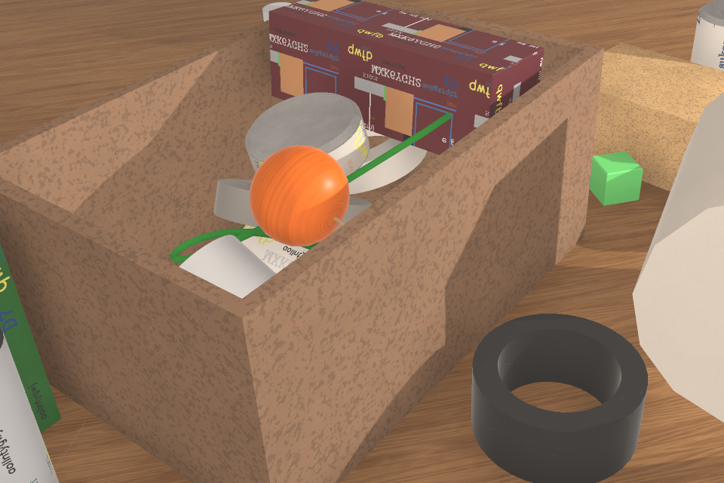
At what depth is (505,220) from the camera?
24.46 inches

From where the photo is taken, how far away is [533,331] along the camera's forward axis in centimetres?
58.9

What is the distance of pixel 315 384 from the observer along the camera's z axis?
0.494 meters

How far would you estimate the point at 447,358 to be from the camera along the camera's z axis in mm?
619

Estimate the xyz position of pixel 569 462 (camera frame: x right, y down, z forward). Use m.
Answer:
(0.123, 0.131, 0.528)

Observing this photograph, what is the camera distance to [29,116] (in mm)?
1008

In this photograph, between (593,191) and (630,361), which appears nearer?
(630,361)

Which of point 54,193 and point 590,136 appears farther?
point 590,136

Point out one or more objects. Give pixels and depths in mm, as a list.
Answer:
- cube (615, 178): 778 mm

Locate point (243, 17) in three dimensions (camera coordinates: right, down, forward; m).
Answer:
(-0.163, -0.309, 1.229)

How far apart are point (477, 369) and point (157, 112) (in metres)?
0.307

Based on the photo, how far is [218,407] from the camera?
485mm

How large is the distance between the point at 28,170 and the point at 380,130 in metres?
0.253

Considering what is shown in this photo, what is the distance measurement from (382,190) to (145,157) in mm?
241

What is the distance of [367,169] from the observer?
0.613 metres

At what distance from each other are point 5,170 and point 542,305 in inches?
15.65

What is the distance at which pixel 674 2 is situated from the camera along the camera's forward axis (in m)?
1.188

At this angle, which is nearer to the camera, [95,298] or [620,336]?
[95,298]
